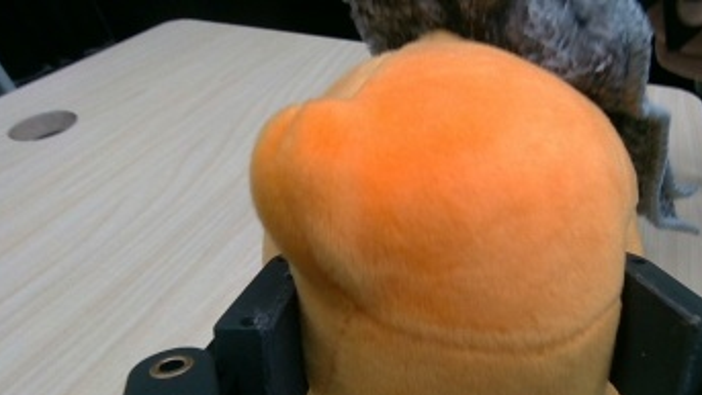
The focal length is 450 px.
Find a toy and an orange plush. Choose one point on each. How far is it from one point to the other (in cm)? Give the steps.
Toy: at (582, 37), depth: about 11.8 cm
Orange plush: at (443, 179), depth: about 6.4 cm
Difference across the image: about 6.1 cm
Depth difference = 11.8 - 6.4 = 5.4 cm
Distance = sqrt(difference across the image^2 + depth difference^2) = sqrt(6.1^2 + 5.4^2) = 8.1 cm
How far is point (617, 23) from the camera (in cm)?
11.6
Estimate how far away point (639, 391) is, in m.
0.080
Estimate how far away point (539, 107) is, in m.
0.072
